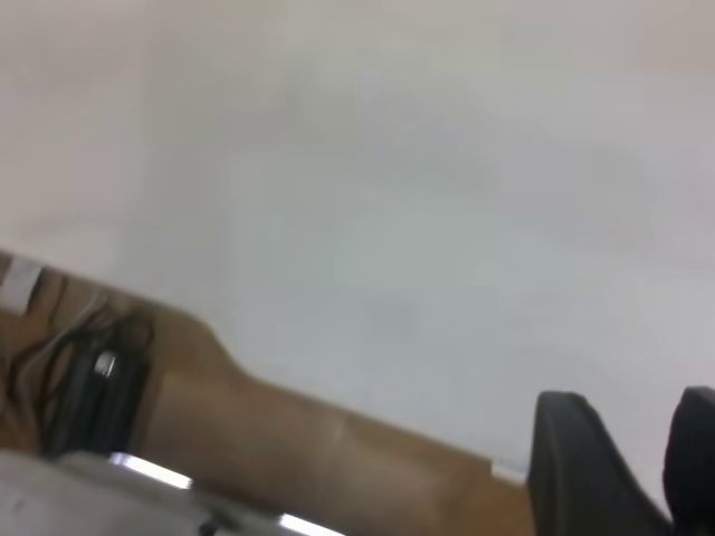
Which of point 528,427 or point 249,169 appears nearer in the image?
point 528,427

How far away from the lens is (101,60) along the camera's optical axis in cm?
47.0

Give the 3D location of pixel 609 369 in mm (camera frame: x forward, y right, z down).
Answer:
(396, 149, 55)

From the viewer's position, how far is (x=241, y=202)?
1.438ft

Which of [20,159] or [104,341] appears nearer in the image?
[20,159]

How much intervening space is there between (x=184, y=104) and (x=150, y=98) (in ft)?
0.080

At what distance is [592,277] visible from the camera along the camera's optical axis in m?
0.410

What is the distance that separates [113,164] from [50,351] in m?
1.011

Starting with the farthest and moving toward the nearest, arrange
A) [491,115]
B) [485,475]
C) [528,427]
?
[485,475] > [491,115] > [528,427]

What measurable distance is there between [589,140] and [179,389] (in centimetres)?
106.3

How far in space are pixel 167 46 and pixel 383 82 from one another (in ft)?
0.496

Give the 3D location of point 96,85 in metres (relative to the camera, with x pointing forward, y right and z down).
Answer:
(0.466, -0.173, -0.128)

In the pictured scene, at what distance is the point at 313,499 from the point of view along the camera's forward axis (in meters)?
1.260

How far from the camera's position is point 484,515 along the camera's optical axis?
4.037 ft

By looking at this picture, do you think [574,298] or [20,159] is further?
[20,159]

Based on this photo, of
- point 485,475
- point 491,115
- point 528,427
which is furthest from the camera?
point 485,475

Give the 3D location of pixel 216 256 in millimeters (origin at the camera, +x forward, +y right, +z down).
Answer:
(431, -86, -11)

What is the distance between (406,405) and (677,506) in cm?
28.0

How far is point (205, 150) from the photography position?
0.449 m

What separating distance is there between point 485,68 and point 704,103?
5.39 inches

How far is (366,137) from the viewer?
0.442 metres

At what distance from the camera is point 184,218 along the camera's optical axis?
439 mm

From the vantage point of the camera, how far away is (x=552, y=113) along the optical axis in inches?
17.14
